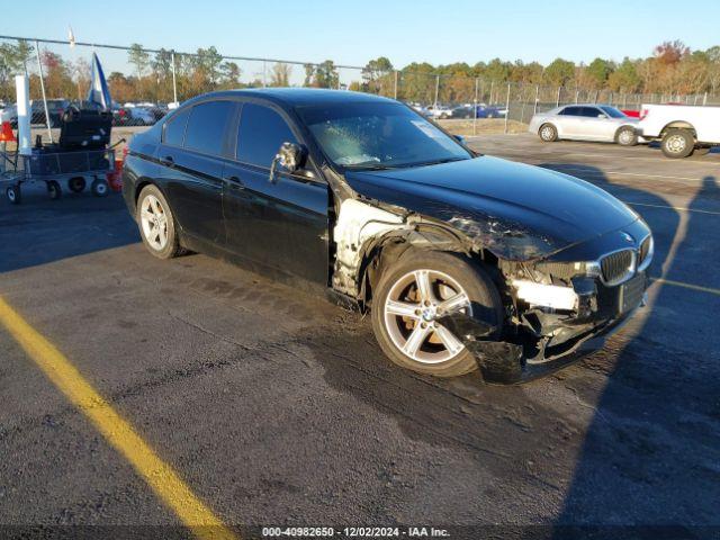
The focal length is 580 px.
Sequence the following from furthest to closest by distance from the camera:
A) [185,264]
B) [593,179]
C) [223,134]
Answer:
[593,179] → [185,264] → [223,134]

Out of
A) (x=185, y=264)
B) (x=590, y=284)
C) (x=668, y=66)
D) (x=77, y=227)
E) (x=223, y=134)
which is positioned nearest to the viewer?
(x=590, y=284)

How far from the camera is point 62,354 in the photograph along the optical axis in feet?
12.5

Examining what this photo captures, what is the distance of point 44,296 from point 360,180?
2985mm

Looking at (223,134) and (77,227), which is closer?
(223,134)

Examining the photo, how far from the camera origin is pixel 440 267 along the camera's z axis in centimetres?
336

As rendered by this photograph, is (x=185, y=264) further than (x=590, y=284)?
Yes

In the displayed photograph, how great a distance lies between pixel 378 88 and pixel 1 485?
24.3 meters

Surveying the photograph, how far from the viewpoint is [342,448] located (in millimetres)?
2854

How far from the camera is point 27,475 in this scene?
2.62 meters

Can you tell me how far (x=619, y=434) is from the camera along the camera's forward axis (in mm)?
2979

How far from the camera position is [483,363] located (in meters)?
3.12

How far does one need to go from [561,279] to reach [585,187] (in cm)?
133

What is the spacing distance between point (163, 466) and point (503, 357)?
1.76 meters

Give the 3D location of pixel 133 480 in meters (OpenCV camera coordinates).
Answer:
(-1.01, 0.94, 2.59)

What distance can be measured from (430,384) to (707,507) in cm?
150

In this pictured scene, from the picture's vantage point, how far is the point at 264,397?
3318 mm

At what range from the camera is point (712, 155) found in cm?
1766

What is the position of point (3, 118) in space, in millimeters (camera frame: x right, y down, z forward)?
(-6288, -2672, 10219)

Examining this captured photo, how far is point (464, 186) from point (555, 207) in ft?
1.93

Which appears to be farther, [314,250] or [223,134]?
[223,134]

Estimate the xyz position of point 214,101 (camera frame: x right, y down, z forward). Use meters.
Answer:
(-1.30, -1.50, 5.16)

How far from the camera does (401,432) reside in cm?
300
